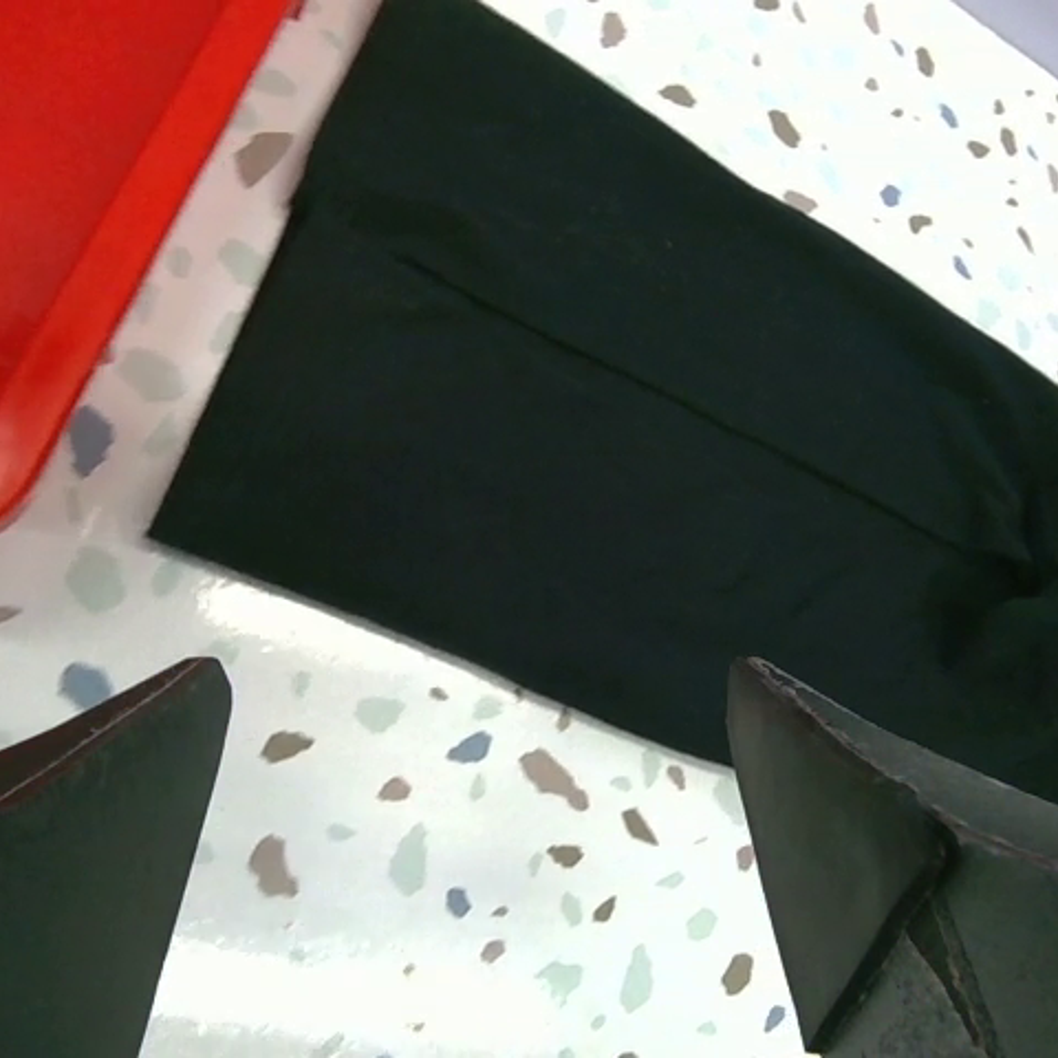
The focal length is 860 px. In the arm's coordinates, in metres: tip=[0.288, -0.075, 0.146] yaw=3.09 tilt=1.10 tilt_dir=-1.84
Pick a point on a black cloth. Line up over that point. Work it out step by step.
Black cloth: pixel (567, 413)
Where the gripper would land: (314, 697)
Error right in the picture ≈ 0.089 m
Error up in the picture ≈ 0.108 m
Picture right, in the arm's axes = (cos(yaw), sin(yaw)) = (cos(3.09), sin(3.09)) = (-0.999, 0.052)
Picture up, in the arm's axes = (-sin(yaw), cos(yaw)) = (-0.052, -0.999)
Move = error right × picture right + error up × picture up = 0.089 × (-0.999, 0.052) + 0.108 × (-0.052, -0.999) = (-0.095, -0.103) m
Target = tip + move = (0.288, -0.075) + (-0.095, -0.103) = (0.193, -0.178) m
Distance to move = √((-0.095)² + (-0.103)²) = 0.140 m
Lined up before the move (within 0.02 m)? 0.140 ≥ 0.02, so no
